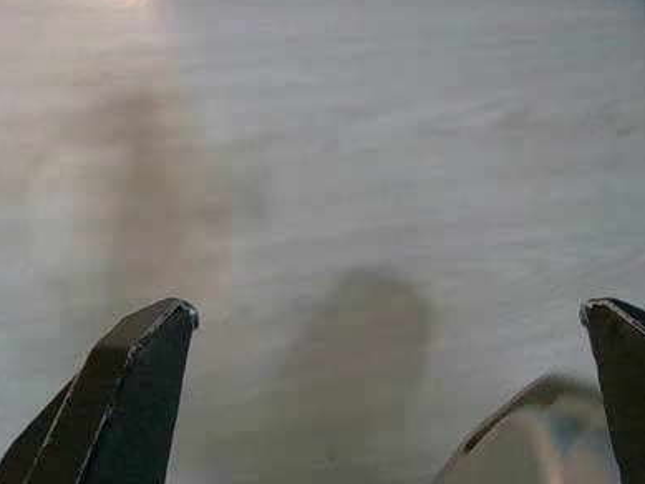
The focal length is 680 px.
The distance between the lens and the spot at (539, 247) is 575 millimeters.
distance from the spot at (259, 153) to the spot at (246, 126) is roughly 25 millimeters
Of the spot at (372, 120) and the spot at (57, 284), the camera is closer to the spot at (57, 284).
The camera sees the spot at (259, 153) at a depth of 546 millimeters.
